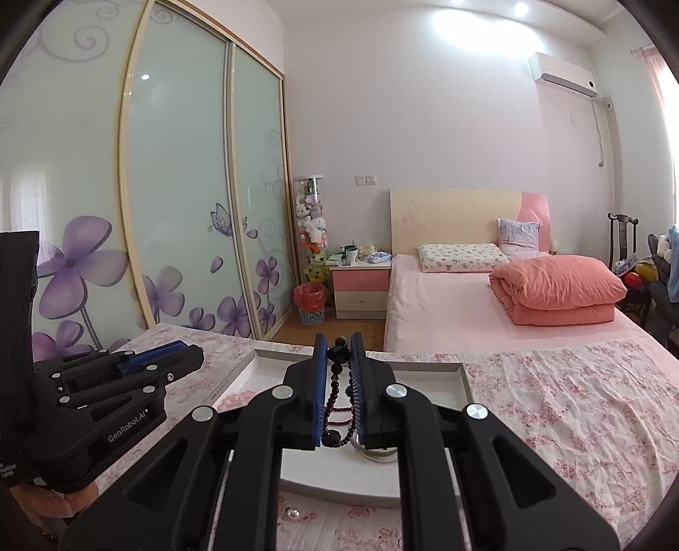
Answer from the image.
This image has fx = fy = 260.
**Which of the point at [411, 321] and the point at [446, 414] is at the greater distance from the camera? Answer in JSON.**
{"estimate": "point at [411, 321]"}

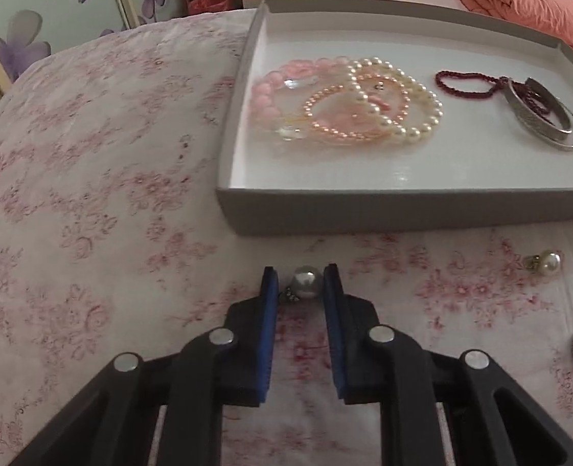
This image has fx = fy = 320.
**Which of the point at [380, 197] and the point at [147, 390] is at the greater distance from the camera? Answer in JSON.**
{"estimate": "point at [380, 197]"}

